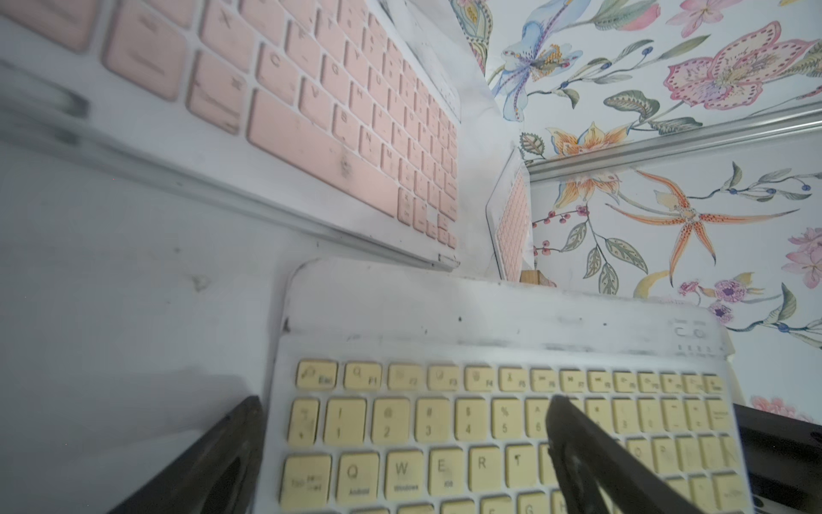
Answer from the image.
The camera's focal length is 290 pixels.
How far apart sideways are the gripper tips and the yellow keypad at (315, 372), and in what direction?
left 3.4 cm
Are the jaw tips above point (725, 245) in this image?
no
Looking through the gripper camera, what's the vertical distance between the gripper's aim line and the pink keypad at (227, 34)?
up 10.3 cm
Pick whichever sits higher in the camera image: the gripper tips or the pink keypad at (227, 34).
the pink keypad at (227, 34)
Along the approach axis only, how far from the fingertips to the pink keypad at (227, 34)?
around 4.0 cm
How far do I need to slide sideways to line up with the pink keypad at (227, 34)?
left 5.3 cm
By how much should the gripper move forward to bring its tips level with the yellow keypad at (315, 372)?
around 1.4 cm
